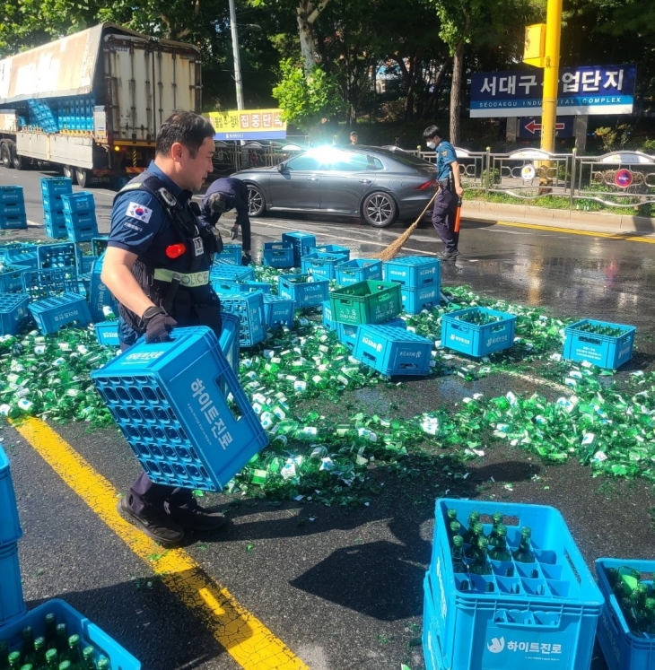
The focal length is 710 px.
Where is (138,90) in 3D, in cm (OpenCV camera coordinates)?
(-529, -686, 1991)

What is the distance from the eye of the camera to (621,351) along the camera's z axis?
20.5 feet

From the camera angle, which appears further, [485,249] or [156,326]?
[485,249]

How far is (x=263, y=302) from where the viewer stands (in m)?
6.74

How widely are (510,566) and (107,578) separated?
76.2 inches

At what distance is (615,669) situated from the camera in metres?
2.63

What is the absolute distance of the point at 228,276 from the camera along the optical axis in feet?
24.6

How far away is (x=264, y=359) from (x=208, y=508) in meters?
2.45

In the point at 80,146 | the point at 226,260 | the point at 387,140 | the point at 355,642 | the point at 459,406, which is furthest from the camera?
the point at 387,140

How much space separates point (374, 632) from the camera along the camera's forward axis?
10.2 feet

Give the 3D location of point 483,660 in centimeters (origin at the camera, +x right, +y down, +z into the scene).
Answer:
(51, 107, 234)

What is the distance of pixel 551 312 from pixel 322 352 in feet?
10.5

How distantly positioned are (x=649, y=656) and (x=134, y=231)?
2724 mm

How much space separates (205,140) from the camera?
349 cm

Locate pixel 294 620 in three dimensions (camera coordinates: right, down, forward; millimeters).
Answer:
(-147, 1282, 3193)

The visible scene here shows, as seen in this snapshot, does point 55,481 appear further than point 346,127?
No

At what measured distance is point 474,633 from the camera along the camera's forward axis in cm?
231

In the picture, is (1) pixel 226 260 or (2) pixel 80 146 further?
(2) pixel 80 146

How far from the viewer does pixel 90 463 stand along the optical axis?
184 inches

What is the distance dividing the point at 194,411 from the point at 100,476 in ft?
6.22

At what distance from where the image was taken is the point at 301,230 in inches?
564

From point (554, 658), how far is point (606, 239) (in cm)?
1255

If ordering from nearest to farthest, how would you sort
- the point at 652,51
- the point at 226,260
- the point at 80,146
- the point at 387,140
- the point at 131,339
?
the point at 131,339 → the point at 226,260 → the point at 80,146 → the point at 652,51 → the point at 387,140
